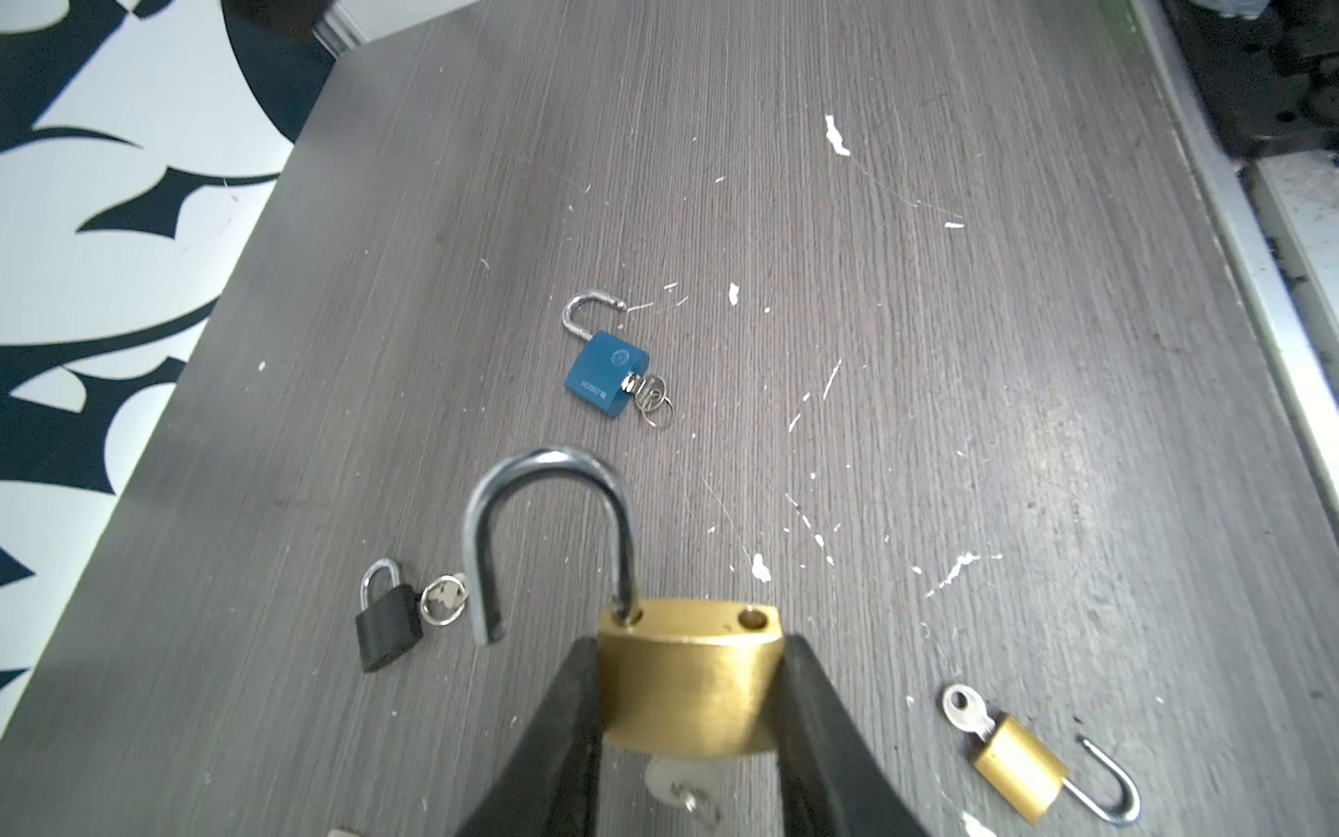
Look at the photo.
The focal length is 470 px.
Q1. In a coordinate system for this image where y increases upward, would the brass padlock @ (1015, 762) get a higher y value than the shackle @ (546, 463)?
[1] yes [2] no
A1. [2]

Q2. Seen from the camera, does reaching the shackle from its right put the hand between the brass padlock and the shackle?
[1] yes [2] no
A2. [1]

Q3. Would the lock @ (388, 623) lead if the lock and the brass padlock got reeled in toward the camera together?
[1] no [2] yes
A3. [1]

Q4. To shift a digital zoom from framing the shackle to framing the brass padlock, which horizontal direction must the view pan in the image, left or right?
[1] right [2] left
A4. [1]

Q5. If the image is covered over from the bottom upward, is the shackle hidden before the brass padlock?
[1] no [2] yes
A5. [1]

Q6. At a constant speed, which of the lock or the shackle would the camera reach later if heading straight for it?
[1] the shackle [2] the lock
A6. [2]

